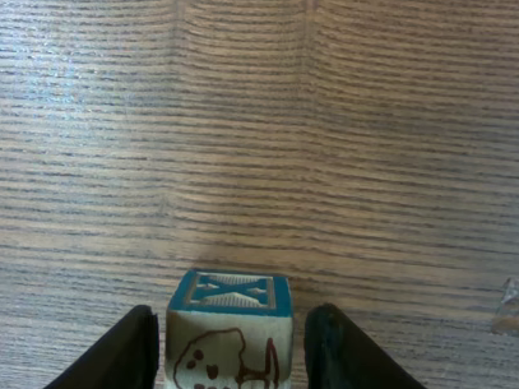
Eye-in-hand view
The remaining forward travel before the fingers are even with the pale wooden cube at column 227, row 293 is 1 centimeter.
